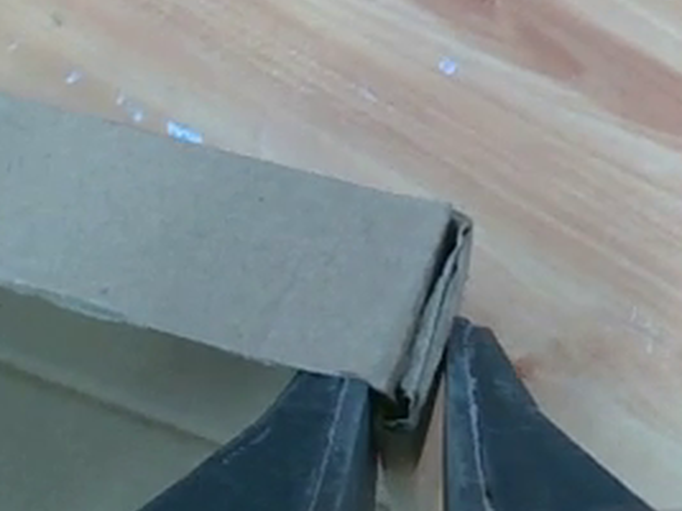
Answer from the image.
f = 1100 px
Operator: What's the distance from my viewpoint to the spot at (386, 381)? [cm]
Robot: approximately 12.6 centimeters
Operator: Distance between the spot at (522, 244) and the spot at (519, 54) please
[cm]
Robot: approximately 3.8 centimeters
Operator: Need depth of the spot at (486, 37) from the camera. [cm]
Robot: approximately 21.5 centimeters
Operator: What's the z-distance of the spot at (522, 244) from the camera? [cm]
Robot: approximately 20.5 centimeters
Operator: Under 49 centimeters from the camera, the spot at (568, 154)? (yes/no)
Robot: yes
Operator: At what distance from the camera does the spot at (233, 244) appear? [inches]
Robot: approximately 5.1 inches
